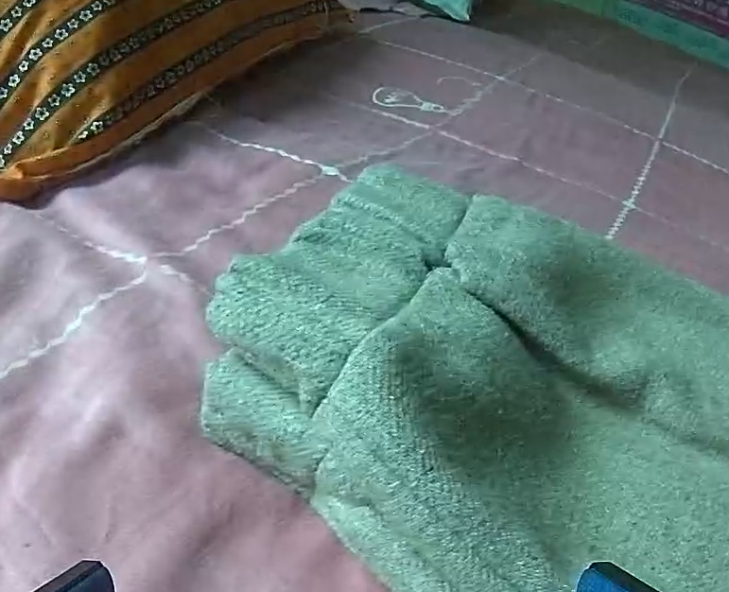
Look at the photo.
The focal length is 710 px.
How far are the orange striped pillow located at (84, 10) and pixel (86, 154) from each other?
3.6 inches
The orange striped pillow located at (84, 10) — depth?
14.4 inches
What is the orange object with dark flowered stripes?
A pillow
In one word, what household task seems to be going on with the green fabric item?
Folding
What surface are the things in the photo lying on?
A bed with a pink cover
